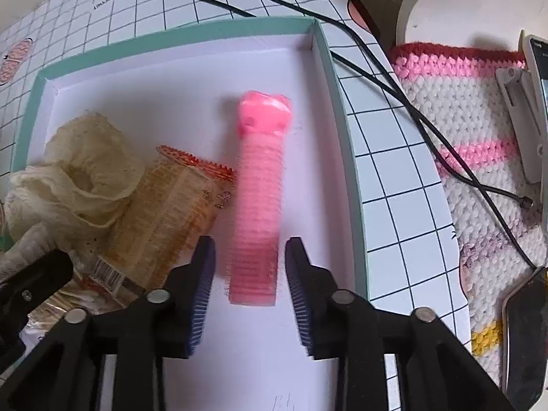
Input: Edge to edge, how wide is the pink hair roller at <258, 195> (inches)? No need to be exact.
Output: 1 inch
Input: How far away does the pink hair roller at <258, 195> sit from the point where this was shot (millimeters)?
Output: 129 millimeters
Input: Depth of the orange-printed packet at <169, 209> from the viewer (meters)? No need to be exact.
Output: 0.14 meters
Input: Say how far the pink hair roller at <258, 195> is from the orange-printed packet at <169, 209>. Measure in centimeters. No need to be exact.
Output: 5 centimeters
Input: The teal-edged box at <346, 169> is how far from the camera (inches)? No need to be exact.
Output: 6 inches
